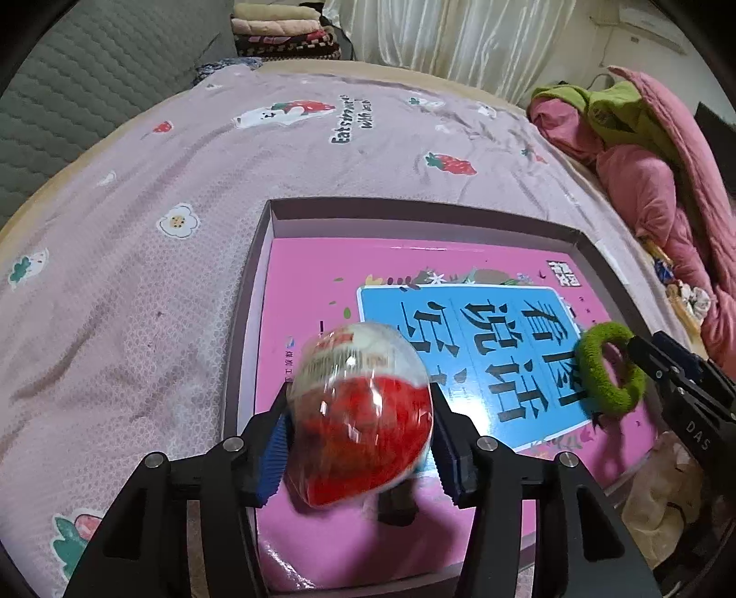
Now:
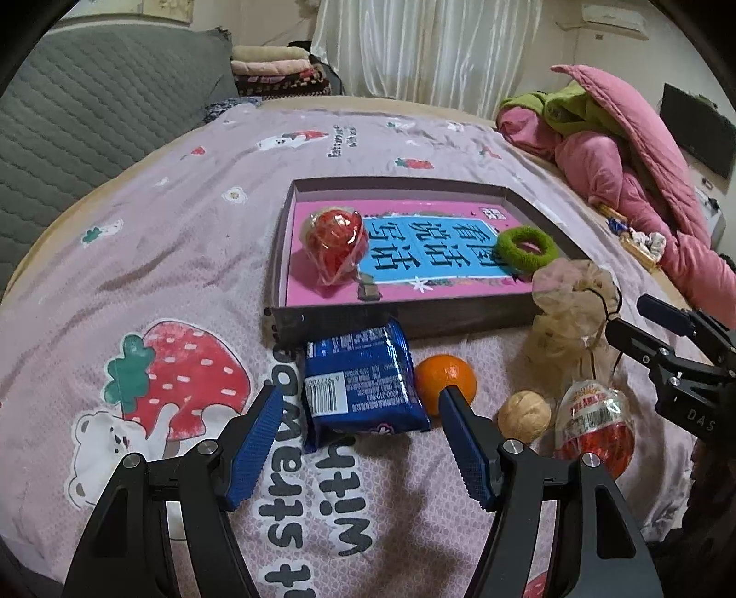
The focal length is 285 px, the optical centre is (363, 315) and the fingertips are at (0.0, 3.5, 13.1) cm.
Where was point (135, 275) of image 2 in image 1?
[49, 378]
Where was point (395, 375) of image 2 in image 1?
out of view
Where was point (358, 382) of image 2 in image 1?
out of view
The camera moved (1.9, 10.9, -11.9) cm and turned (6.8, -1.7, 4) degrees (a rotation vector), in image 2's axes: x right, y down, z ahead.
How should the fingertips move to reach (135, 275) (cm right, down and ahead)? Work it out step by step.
Match in image 1: (49, 378)
Lens distortion: too large to triangulate
Depth ≈ 21.3 cm
Right of the camera ≈ -22.7 cm
Down from the camera ≈ -4.0 cm
Offset = (right, down, depth) − fingertips = (-22.7, -4.0, 21.3) − (0.0, 3.5, 13.1) = (-22.7, -7.5, 8.2) cm
Between the fingers? no
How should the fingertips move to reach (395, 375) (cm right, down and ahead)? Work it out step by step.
Match in image 1: out of view, so can't triangulate
Depth ≈ 13.7 cm
Right of the camera = (x − centre x) × depth ÷ focal length = (395 − 363) × 13.7 ÷ 285 = 1.5 cm
Down from the camera = (y − centre y) × depth ÷ focal length = (375 − 315) × 13.7 ÷ 285 = 2.9 cm
Offset = (right, down, depth) − fingertips = (1.5, 2.9, 13.7) − (0.0, 3.5, 13.1) = (1.5, -0.6, 0.6) cm
Between the fingers? maybe
